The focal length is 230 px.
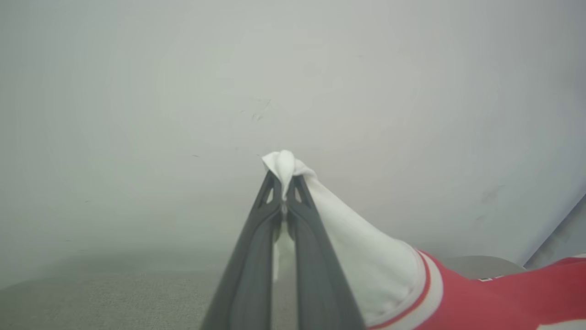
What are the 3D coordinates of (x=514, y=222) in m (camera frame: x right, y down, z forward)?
(0.737, 0.215, 0.701)

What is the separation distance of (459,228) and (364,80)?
0.561 meters

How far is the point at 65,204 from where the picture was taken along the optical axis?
42.9cm

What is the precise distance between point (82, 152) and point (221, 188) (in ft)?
0.843

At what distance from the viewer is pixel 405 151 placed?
50.8cm

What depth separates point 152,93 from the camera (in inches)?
14.72

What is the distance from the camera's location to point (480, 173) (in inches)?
22.85

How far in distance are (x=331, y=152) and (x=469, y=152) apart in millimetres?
365

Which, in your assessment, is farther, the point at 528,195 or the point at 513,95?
the point at 528,195

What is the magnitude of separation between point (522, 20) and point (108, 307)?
35.53 inches

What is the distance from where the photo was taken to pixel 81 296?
0.305m

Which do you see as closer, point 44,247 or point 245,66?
point 245,66

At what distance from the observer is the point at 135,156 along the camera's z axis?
1.354ft

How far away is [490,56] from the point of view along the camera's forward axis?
1.482 feet

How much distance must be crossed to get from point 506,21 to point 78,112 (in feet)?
2.717

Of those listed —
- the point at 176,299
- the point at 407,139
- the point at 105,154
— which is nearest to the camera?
the point at 176,299

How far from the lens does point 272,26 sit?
1.187ft

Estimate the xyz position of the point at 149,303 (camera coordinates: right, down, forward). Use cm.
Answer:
(-20.8, 21.4, 31.7)

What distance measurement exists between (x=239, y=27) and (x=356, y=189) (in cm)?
40.7

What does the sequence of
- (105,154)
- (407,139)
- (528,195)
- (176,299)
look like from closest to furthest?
(176,299) < (105,154) < (407,139) < (528,195)

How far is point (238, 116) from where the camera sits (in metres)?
0.413

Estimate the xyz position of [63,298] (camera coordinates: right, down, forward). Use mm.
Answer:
(-327, 202, 297)
